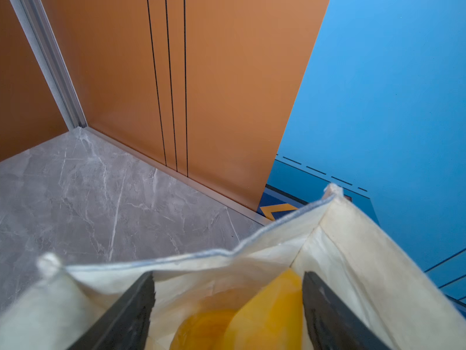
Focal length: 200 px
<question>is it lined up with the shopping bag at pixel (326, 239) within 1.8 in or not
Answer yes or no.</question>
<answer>No</answer>
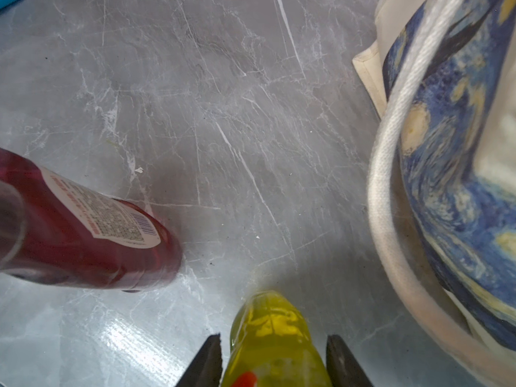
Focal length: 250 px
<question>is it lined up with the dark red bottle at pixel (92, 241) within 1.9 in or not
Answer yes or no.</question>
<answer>No</answer>
